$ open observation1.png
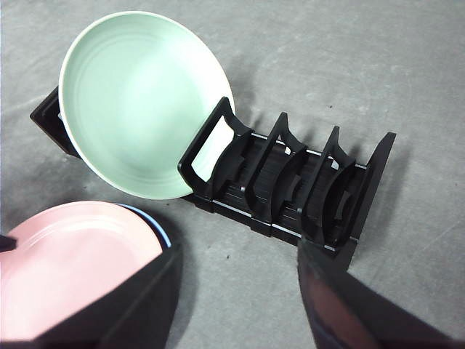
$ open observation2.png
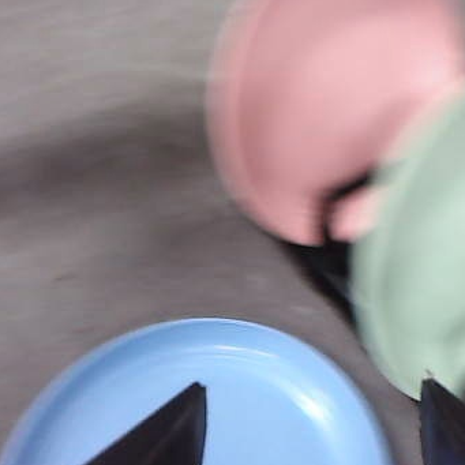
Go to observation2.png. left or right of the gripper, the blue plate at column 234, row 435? Left.
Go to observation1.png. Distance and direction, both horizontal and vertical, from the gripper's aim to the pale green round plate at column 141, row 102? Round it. Left: 4 in, then up: 1 in.
